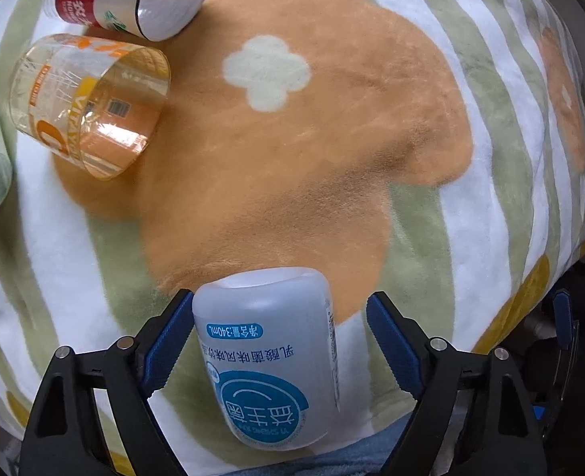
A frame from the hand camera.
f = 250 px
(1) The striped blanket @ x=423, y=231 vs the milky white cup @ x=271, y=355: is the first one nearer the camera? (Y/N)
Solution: N
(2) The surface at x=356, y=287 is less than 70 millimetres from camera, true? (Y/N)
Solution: N
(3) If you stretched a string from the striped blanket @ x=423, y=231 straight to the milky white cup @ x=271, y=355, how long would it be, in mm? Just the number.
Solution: 113
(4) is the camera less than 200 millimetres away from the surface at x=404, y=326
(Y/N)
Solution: Y
